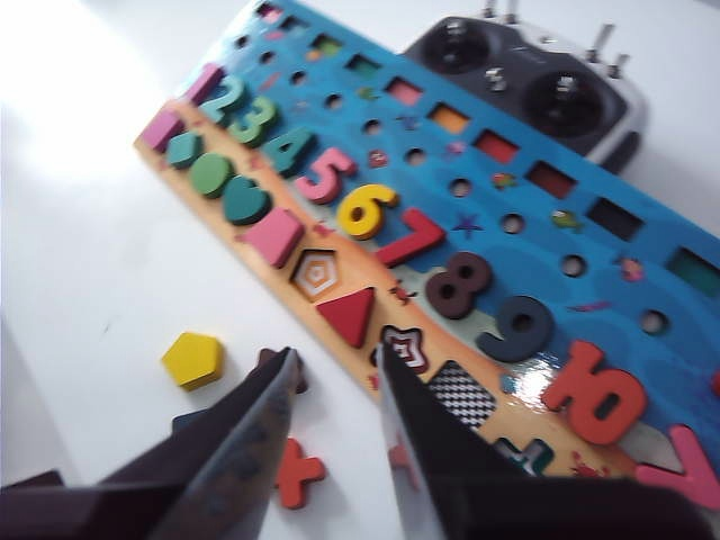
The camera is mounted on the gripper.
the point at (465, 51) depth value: 0.319 meters
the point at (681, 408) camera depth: 0.219 meters
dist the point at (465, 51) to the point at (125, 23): 0.309 meters
